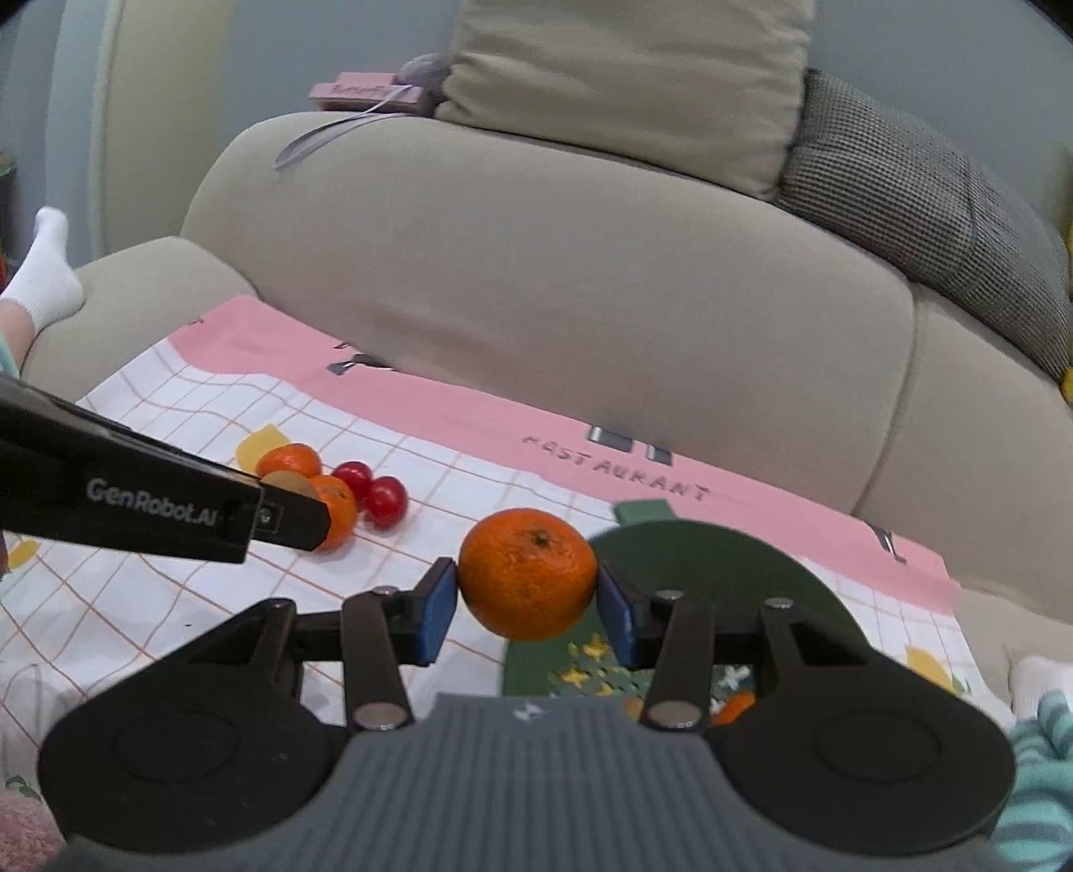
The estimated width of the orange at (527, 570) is four centimetres.
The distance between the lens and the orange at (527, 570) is thirteen centimetres.
